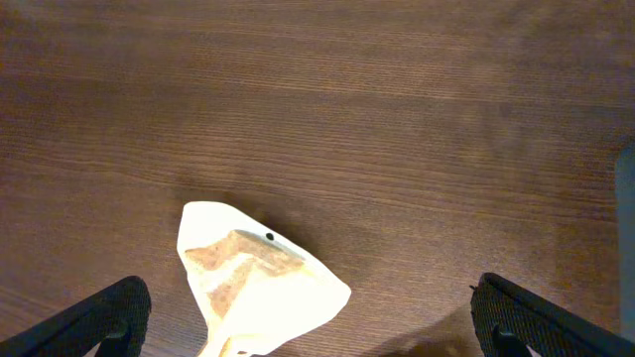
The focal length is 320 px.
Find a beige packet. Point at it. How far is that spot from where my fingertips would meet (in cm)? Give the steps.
Where the fingertips would meet: at (315, 293), depth ≈ 9.5 cm
Beige packet: at (270, 294), depth ≈ 23.7 cm
Forward = object depth − fingertip depth = 23.7 − 9.5 = 14.2 cm
Right of the fingertips ≈ -3.5 cm
Down from the fingertips ≈ 5.1 cm
Total distance = √(forward² + right² + down²) = √(14.2² + (-3.5)² + 5.1²) = 15.5 cm
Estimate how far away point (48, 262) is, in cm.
31.6
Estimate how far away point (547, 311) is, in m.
0.069
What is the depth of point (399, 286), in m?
0.270
